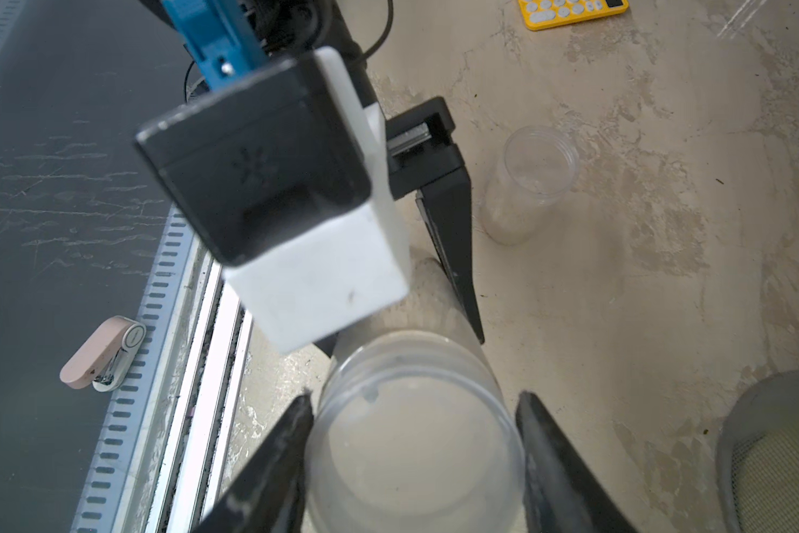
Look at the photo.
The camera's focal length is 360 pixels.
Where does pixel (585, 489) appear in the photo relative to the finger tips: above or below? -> Below
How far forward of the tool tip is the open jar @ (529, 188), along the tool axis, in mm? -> 212mm
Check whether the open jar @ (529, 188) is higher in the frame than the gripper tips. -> Yes
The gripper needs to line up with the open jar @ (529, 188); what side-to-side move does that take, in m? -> Right 0.094m
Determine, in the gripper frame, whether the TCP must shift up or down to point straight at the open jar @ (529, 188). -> Down
